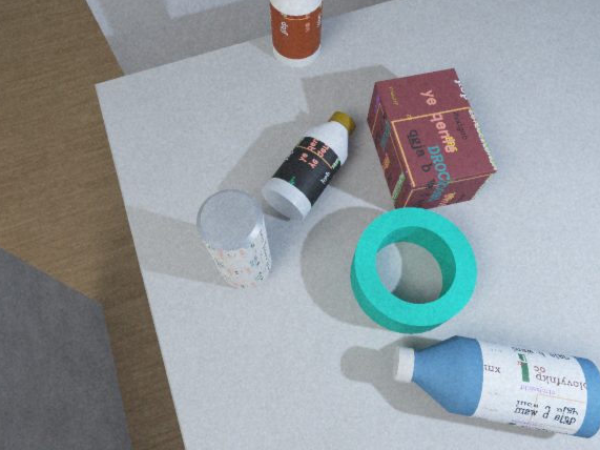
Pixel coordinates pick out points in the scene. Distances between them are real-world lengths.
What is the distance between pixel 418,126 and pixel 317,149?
approximately 105 millimeters
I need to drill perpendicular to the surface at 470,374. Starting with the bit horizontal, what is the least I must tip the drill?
approximately 85°
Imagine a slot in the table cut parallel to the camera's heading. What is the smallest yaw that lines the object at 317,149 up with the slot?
approximately 34°
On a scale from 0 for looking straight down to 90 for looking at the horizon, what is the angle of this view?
approximately 21°
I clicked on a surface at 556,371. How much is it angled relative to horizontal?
approximately 23°
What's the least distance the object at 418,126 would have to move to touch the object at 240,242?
approximately 144 millimeters
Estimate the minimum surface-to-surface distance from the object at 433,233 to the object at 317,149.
approximately 61 millimeters
